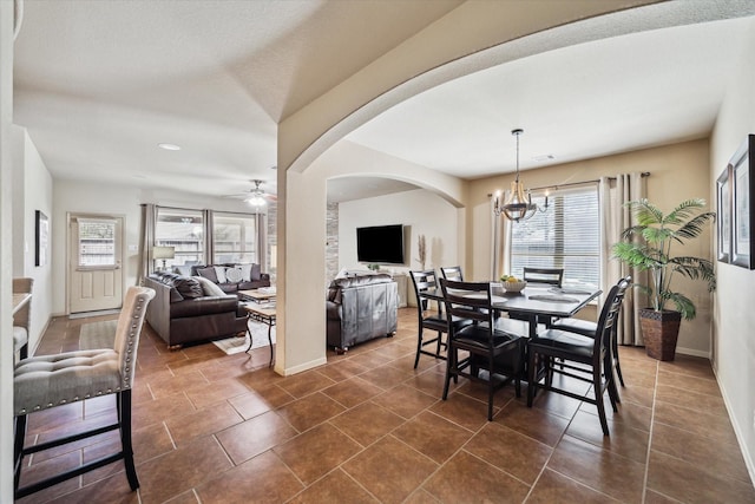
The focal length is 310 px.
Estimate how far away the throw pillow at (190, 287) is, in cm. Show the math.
Edges: (174, 287), (201, 287)
Physical size ≈ 33.8 cm
Size in the image = 201 - 174 = 27 px
Distance = focal length * physical size / size in the image = 310 * 33.8 / 27 = 388.1 cm
